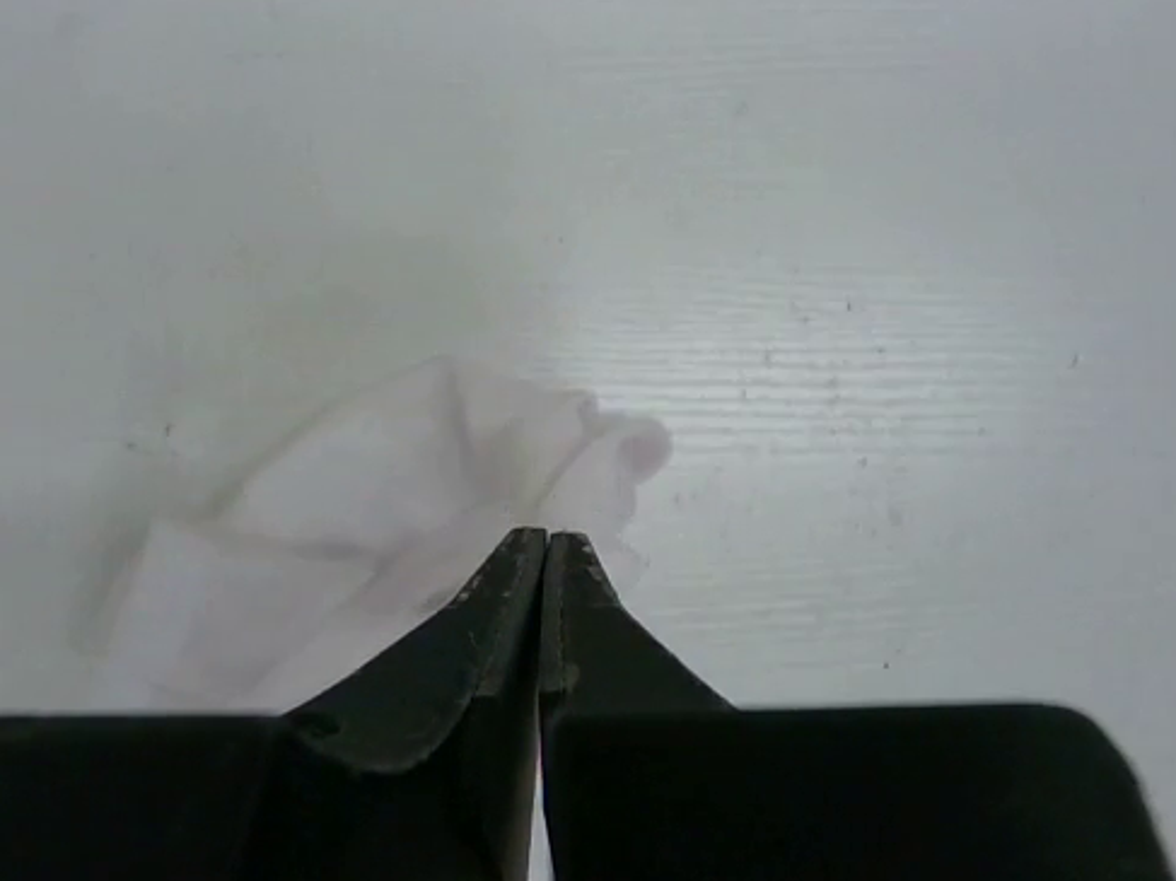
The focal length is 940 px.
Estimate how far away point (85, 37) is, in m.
0.271
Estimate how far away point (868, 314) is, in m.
0.292
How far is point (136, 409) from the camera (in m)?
0.271
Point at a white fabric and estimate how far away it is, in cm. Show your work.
Location: (249, 607)
Edge pixels: (113, 624), (660, 425)
Size in pixels = sqrt((660 - 113)**2 + (624 - 425)**2) = 582 px
True size ~ 16.9 cm
Depth = focal length * true size / size in pixels = 940 * 16.9 / 582 = 27.3 cm
